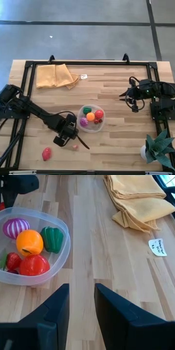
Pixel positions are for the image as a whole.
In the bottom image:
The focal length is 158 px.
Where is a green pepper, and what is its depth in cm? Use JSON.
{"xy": [51, 238], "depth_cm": 32.2}
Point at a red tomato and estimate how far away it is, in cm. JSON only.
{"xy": [34, 265], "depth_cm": 27.6}
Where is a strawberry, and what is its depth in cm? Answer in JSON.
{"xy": [12, 260], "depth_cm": 29.2}
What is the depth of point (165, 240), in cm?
42.2
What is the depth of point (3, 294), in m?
0.28
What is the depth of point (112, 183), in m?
0.52
